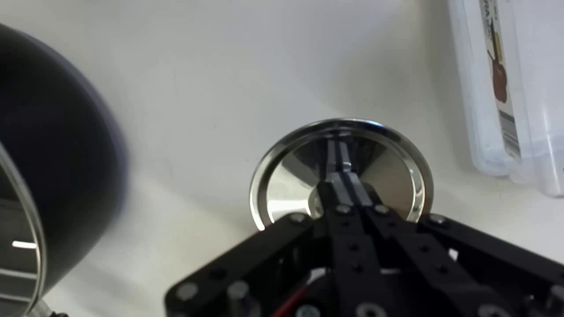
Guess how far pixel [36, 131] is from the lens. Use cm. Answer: 21.8 centimeters.
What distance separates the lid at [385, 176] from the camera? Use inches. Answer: 7.4 inches.
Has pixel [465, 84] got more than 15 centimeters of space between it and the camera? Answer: Yes.
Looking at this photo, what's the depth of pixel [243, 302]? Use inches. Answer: 3.4 inches.
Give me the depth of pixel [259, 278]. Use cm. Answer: 9.7 centimeters.
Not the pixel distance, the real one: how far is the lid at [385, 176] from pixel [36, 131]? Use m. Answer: 0.229 meters.
